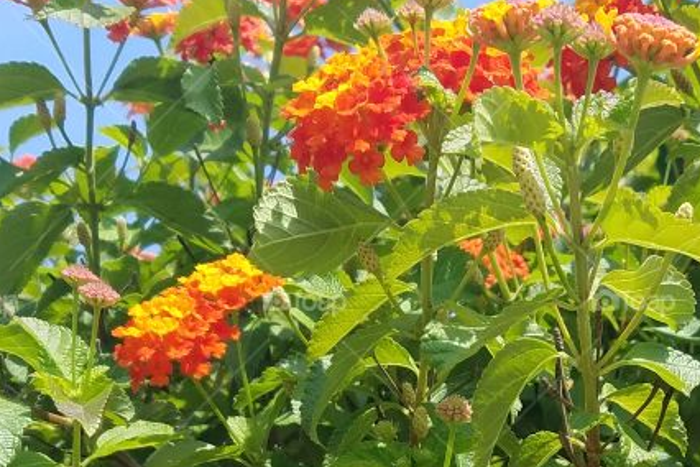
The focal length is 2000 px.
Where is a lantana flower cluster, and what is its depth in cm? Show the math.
Location: (189, 321)
Edges: (125, 369), (260, 270)
Size in the image = sqrt((260 - 125)^2 + (369 - 270)^2) = 167 px
Real size ≈ 4.4 cm
Depth = focal length * real size / size in the image = 2000 * 4.4 / 167 = 52.7 cm
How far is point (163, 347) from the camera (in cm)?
52.0
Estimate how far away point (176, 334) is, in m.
0.521
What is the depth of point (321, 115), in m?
0.481
